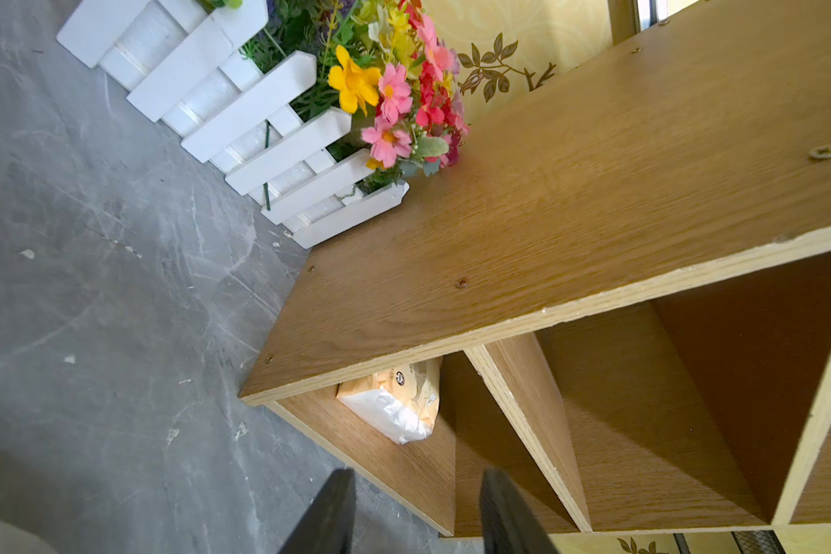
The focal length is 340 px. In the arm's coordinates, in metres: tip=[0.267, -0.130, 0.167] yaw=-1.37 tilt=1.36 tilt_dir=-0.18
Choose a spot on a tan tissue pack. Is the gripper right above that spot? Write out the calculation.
Tan tissue pack: at (392, 400)
Where the gripper would land: (106, 525)
Error right in the picture ≈ 0.134 m
Error up in the picture ≈ 0.090 m
Picture right, in the arm's axes = (cos(yaw), sin(yaw)) = (cos(-1.37), sin(-1.37)) = (0.199, -0.980)
Picture up, in the arm's axes = (-sin(yaw), cos(yaw)) = (0.980, 0.199)
Move = error right * picture right + error up * picture up = 0.134 * (0.199, -0.980) + 0.090 * (0.980, 0.199) = (0.115, -0.113) m
Target = tip + move = (0.267, -0.130) + (0.115, -0.113) = (0.382, -0.243) m
Distance to move = sqrt(0.115^2 + (-0.113)^2) = 0.161 m
Lined up (within 0.02 m)? 0.161 >= 0.02, so no
